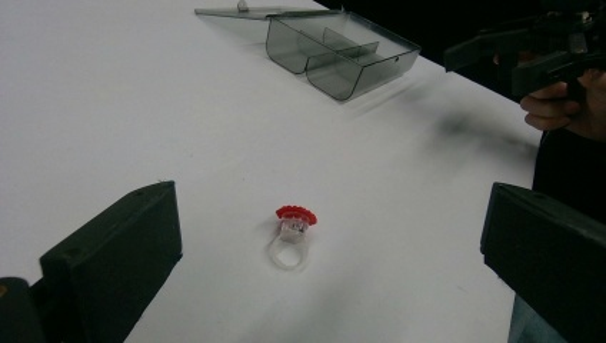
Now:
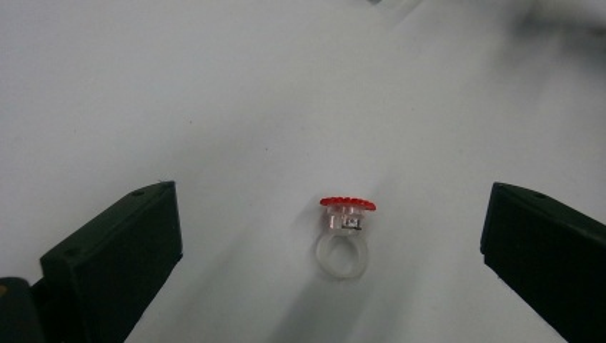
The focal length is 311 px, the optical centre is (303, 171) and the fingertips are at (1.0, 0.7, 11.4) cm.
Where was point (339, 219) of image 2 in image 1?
[288, 223]
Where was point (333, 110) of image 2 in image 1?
[298, 162]
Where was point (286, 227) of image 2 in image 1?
[248, 231]
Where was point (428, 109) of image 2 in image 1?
[369, 170]
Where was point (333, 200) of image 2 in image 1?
[286, 209]
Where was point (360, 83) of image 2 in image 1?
[322, 148]
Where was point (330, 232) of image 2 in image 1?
[281, 236]
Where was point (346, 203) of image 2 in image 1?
[295, 212]
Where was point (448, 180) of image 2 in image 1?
[380, 217]
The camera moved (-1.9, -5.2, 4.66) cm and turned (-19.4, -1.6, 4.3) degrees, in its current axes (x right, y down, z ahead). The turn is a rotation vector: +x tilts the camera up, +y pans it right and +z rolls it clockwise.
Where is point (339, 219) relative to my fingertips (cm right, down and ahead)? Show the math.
Same point in image 1: (288, 223)
Lens distortion: small
Corrected for the turn = (288, 223) rotated by (19.4, 1.6, -4.3) degrees = (297, 117)
Parallax in y = 117 - 219 = -102 px
Pixels from centre = 117 - 171 = -54 px
Depth = (focal length × move down - pixels from centre × move ahead) / parallax = (311 × (-5.2) - (-54) × 4.66) / (-102) = (-1617.2 - (-251.64)) / (-102) = -1365.56 / (-102) = 13.4 cm
Right of the camera = (x - centre x) × depth / focal length = (339 - 303) × 13.4 / 311 = 1.6 cm
Down from the camera = (y - centre y) × depth / focal length = (219 - 171) × 13.4 / 311 = 2.1 cm
From the fingertips = (right, down, depth) - fingertips = (1.6, 2.1, 13.4) - (1.0, 0.7, 11.4) = (0.6, 1.4, 2.0) cm
Between the fingers? no
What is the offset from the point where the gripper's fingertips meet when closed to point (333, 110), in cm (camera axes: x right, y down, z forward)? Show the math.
Same point in image 1: (298, 162)
Lens distortion: small
Corrected for the turn = (298, 162) rotated by (19.4, 1.6, -4.3) degrees = (302, 51)
Parallax in y = 51 - 110 = -59 px
Pixels from centre = 51 - 171 = -120 px
Depth = (focal length × move down - pixels from centre × move ahead) / parallax = (311 × (-5.2) - (-120) × 4.66) / (-59) = (-1617.2 - (-559.2)) / (-59) = -1058 / (-59) = 17.9 cm
Right of the camera = (x - centre x) × depth / focal length = (333 - 303) × 17.9 / 311 = 1.7 cm
Down from the camera = (y - centre y) × depth / focal length = (110 - 171) × 17.9 / 311 = -3.5 cm
From the fingertips = (right, down, depth) - fingertips = (1.7, -3.5, 17.9) - (1.0, 0.7, 11.4) = (0.7, -4.2, 6.5) cm
Between the fingers? no
